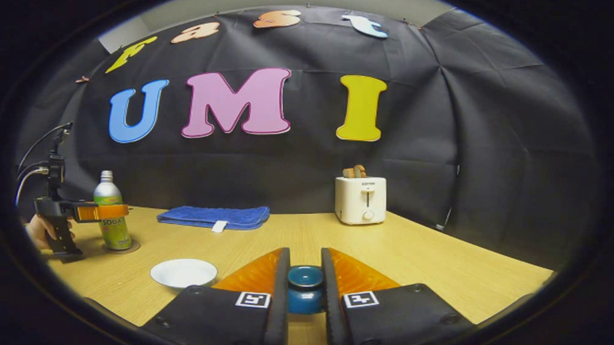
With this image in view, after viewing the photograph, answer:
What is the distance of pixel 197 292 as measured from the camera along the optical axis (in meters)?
0.05

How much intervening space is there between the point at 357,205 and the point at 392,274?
0.874 feet

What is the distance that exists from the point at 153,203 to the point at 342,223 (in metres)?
0.74

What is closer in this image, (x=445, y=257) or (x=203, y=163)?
(x=445, y=257)

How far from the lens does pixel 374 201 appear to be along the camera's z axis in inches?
17.85

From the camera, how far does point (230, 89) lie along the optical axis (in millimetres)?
512

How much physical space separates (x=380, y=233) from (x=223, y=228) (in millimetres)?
401

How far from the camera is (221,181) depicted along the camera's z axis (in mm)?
585

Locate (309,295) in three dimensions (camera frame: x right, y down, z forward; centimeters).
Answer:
(0.2, 8.2, 8.6)

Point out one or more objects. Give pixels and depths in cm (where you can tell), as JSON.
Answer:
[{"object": "wooden table", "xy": [432, 259], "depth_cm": 22.6}, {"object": "dark blue teacup lid", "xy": [305, 276], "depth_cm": 10.0}, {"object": "bottle", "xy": [110, 198]}, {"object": "coaster", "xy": [131, 249]}, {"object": "white toaster", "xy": [360, 199], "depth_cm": 45.9}]

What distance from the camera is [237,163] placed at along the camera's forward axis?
1.906 ft

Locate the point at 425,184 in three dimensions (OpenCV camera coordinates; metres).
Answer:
(0.458, 0.040, 0.601)

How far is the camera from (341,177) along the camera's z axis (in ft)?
2.01

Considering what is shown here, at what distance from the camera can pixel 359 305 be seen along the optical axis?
5.4 centimetres

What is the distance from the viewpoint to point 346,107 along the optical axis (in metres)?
0.58

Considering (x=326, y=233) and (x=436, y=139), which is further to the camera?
(x=436, y=139)

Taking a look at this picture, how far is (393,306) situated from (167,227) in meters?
0.55

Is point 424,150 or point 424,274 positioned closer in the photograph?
point 424,274
